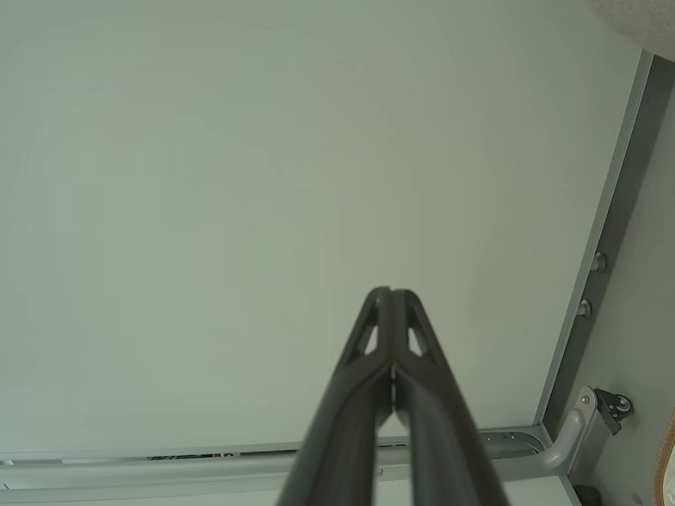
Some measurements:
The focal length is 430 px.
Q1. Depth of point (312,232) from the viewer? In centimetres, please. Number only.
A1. 66.8

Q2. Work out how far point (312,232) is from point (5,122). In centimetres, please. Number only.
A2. 42.8

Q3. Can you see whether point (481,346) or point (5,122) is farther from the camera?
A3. point (481,346)

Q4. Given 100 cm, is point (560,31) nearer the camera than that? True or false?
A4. true

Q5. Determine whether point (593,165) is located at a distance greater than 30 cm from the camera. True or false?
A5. true

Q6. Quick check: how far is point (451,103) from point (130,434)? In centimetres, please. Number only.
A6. 86.0

